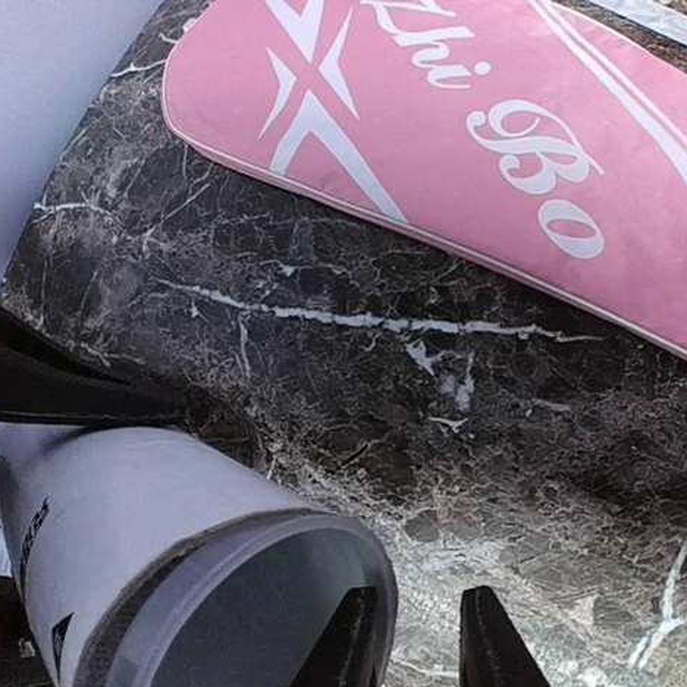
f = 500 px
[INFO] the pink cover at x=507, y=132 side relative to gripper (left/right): Right.
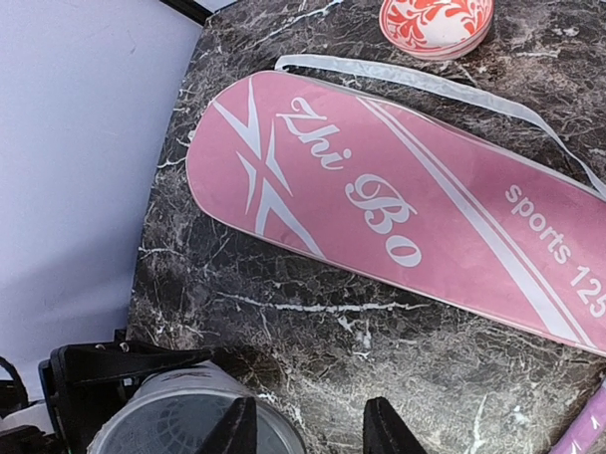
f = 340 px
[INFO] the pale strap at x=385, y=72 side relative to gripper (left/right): Right.
